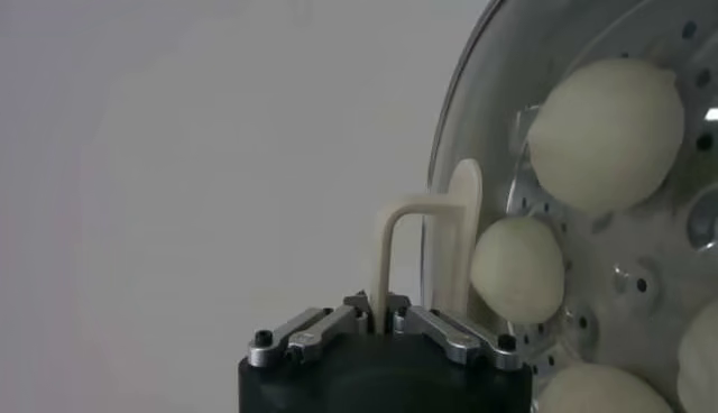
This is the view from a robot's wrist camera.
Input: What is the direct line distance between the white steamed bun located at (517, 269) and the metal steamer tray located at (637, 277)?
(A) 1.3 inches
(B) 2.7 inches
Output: (B) 2.7 inches
